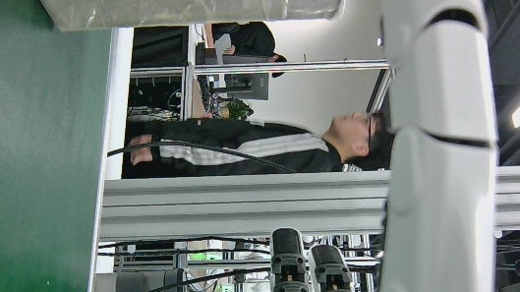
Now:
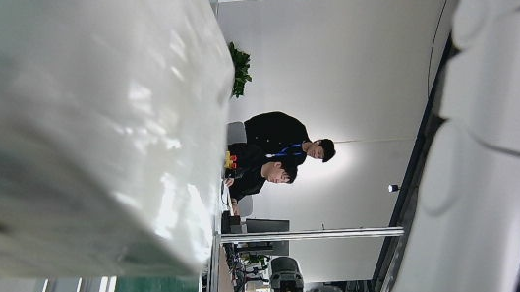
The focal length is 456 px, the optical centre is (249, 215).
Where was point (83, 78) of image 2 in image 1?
out of view
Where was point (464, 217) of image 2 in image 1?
moved
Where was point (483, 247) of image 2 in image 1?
moved
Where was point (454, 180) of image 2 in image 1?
moved
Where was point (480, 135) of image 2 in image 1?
moved
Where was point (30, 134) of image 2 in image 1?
out of view
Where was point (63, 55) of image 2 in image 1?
out of view
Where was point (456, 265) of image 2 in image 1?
moved
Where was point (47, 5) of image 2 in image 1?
out of view
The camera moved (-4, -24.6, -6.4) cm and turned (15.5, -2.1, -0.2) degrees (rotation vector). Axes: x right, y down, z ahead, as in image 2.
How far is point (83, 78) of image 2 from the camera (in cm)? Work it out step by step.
Match in image 1: out of view, so can't triangulate
Depth by eye ≈ 14.9 cm
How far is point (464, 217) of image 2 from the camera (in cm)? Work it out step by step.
Match in image 1: it moved, so can't triangulate
Depth by eye ≈ 9.1 cm
